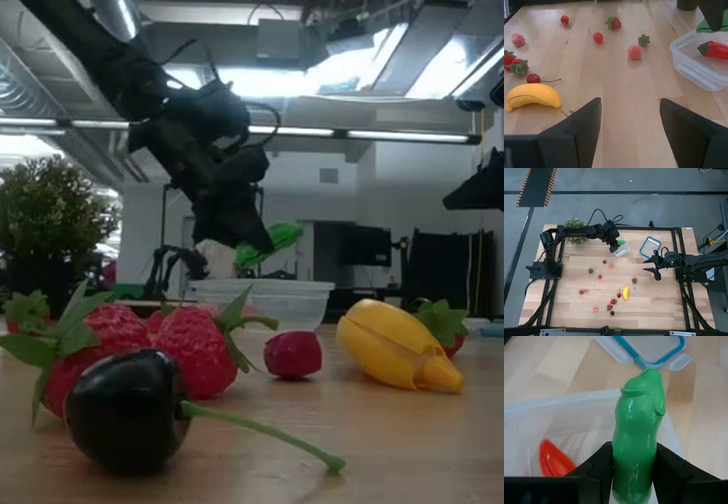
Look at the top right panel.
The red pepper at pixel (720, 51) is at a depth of 301 millimetres.
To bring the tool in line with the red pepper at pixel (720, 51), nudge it right.
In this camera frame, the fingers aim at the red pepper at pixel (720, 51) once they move up.
